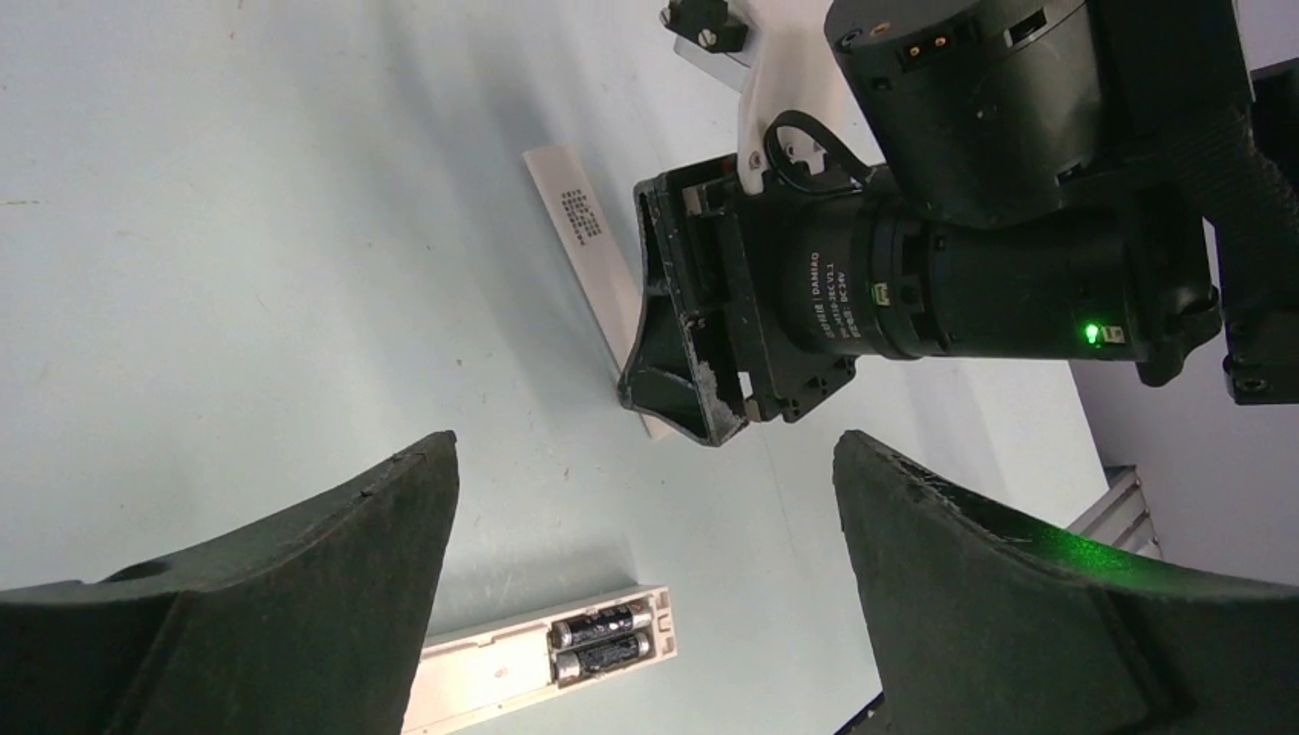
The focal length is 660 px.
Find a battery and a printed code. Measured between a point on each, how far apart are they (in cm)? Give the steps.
Battery: at (593, 659), depth ≈ 25.5 cm
Printed code: at (575, 199), depth ≈ 32.6 cm
Difference across the image ≈ 19.7 cm
Depth difference = 32.6 - 25.5 = 7.1 cm
Distance = √(difference across the image² + depth difference²) = √(19.7² + 7.1²) = 20.9 cm
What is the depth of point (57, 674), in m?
0.051
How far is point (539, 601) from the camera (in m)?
0.271
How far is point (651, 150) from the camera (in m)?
0.365
